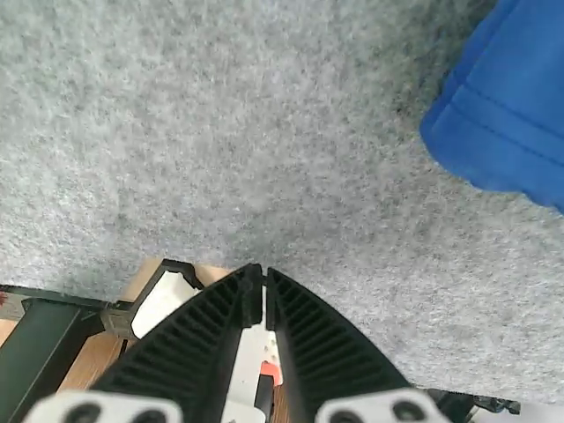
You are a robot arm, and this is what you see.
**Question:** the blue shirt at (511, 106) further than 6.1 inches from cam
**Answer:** Nope

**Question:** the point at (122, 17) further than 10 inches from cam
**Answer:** Nope

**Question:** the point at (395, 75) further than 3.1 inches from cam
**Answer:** Yep

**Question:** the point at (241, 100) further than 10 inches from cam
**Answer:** Nope

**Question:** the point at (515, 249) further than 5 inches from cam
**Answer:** Yep

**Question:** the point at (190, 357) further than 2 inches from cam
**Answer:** Yep

